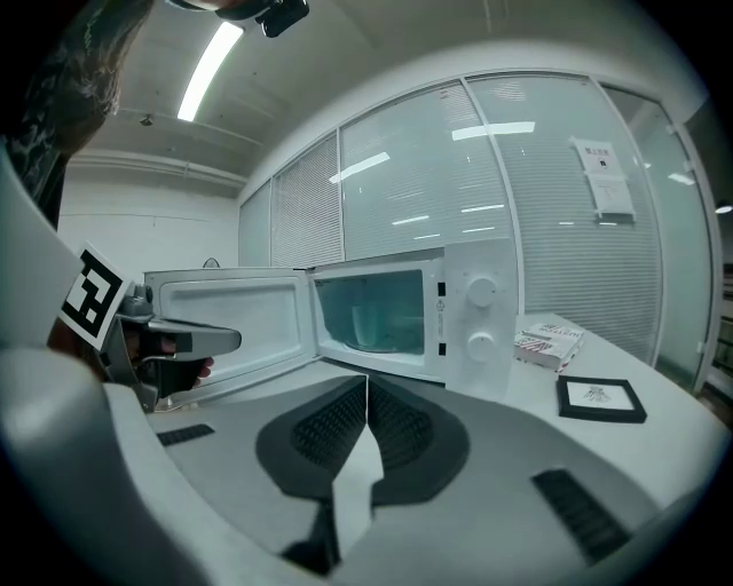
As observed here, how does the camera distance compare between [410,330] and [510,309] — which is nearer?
[510,309]

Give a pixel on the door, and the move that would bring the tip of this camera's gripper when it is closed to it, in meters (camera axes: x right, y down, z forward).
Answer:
[228, 321], offset (-0.263, 0.006, 0.177)

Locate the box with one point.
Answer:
[551, 340]

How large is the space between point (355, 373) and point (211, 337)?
0.30 metres

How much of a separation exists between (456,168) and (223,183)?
3.27 m

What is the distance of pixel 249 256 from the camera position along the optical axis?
7.045ft

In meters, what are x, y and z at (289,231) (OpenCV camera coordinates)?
(-0.771, -0.593, 1.591)

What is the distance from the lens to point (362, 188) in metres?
1.12

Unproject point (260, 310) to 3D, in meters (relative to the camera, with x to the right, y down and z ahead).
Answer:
(-0.230, 0.043, 0.340)

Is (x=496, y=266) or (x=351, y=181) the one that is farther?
(x=351, y=181)

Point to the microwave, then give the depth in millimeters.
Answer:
(474, 316), 214 millimeters

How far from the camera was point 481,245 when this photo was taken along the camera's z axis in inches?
7.95

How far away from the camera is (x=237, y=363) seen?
0.948 feet

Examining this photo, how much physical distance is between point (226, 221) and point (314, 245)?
87.04 inches

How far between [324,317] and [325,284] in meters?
0.09

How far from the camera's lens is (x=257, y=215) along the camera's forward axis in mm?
1982

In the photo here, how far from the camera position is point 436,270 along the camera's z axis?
10.62 inches

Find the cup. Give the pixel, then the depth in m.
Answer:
[370,325], 0.391 m

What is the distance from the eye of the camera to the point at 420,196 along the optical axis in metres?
0.92

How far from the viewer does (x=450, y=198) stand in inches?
32.75

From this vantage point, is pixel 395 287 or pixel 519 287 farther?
pixel 519 287
